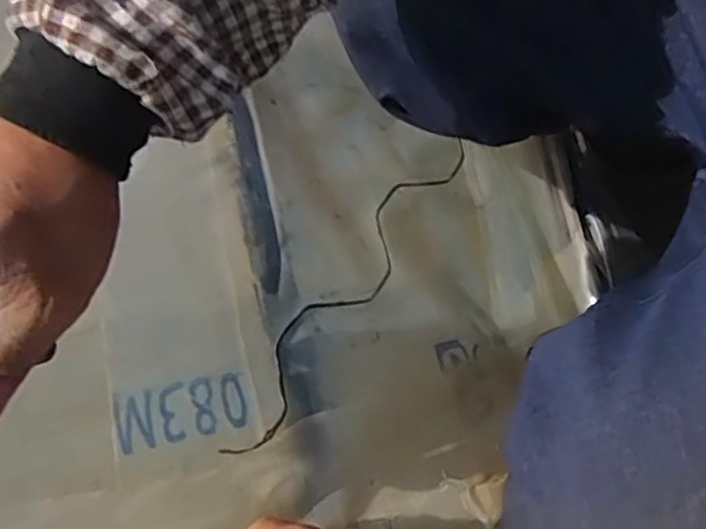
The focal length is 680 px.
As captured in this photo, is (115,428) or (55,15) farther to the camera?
(115,428)

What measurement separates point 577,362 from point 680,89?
0.163m

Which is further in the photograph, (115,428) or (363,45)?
(363,45)

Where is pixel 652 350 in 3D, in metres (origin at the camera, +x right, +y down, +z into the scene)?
(0.154, 0.045, 0.343)

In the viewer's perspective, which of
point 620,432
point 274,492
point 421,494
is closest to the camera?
point 620,432

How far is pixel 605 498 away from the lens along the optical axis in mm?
307

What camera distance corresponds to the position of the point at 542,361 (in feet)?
1.250

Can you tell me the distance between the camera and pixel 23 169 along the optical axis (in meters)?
0.231

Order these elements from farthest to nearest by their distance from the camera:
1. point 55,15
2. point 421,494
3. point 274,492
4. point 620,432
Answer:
1. point 421,494
2. point 274,492
3. point 620,432
4. point 55,15

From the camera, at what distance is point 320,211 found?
1.468 feet

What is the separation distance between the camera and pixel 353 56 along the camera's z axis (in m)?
0.420

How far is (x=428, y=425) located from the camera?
42.7 centimetres

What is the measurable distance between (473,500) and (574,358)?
0.339 feet

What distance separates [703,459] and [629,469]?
32 mm

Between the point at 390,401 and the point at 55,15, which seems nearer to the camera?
the point at 55,15

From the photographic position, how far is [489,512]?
1.289 feet

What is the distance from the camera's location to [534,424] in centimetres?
35.3

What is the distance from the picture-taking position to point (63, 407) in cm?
33.4

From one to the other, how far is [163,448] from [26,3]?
213 mm

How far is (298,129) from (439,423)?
214mm

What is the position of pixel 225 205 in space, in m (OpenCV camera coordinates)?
(-0.077, -0.036, 0.418)

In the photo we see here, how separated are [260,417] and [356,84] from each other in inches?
9.99

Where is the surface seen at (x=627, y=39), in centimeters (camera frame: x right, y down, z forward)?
(17.2, -14.2, 42.0)
